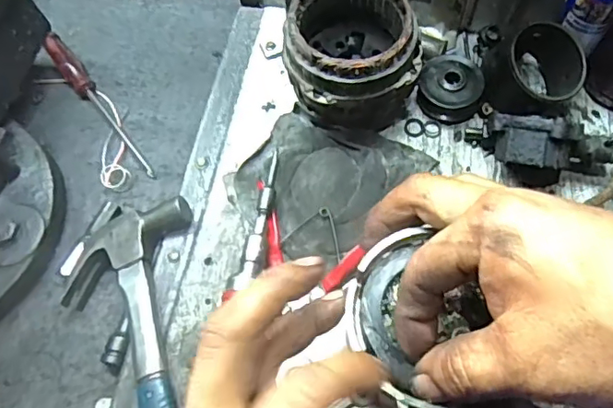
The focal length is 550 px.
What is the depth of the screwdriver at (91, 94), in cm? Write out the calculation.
Edges: (45, 37), (154, 173)
Real size parallel to the image plane: about 19.7 cm
Size in pixels = sqrt((154 - 45)^2 + (173 - 37)^2) = 174 px
Depth = focal length * real size / size in pixels = 550 * 19.7 / 174 = 62.3 cm
